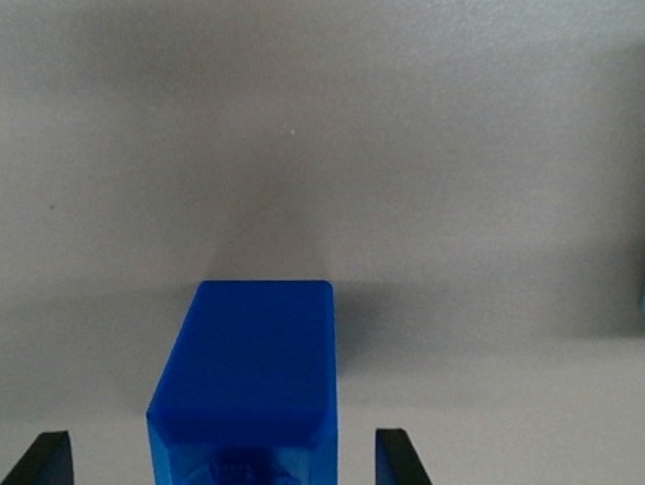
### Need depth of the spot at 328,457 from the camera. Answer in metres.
0.147 metres

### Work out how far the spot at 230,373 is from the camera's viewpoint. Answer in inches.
6.3 inches

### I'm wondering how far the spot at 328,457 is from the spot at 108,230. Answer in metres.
0.105 metres

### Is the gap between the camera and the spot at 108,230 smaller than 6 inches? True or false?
false

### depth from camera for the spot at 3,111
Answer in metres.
0.183 metres

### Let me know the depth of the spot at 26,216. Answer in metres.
0.197 metres

